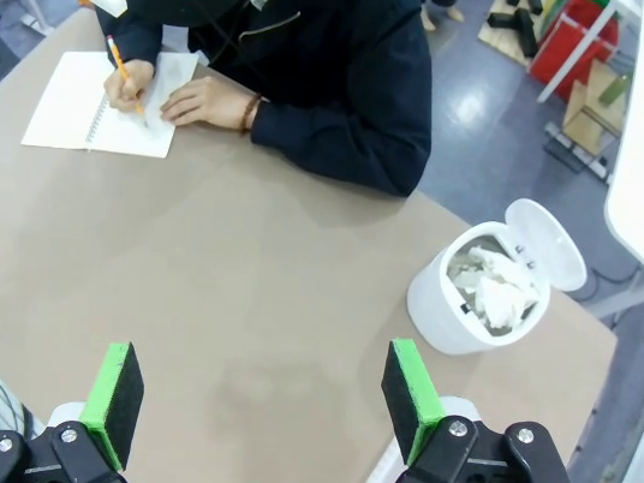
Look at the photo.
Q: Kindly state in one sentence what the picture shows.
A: The picture shows a robotic gripper's view of a tabletop at which a person is writing, with an open white bin nearby.
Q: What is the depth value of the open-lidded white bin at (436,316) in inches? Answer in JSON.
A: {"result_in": 19.4}
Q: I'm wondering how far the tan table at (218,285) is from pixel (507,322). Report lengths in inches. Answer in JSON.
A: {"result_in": 14.4}
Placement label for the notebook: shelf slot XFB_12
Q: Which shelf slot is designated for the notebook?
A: The notebook is designated for shelf slot XFB_12.
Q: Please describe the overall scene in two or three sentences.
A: A person in dark clothing is seated at a tan table, writing in an open notebook. A small white container with its lid open, filled with crumpled white material, stands near the table's edge. Two gripper jaws with green and black pads are visible at the bottom of the view, and various items rest on the grey floor in the background.
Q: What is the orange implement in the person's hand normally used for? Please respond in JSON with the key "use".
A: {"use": "writing or drawing"}
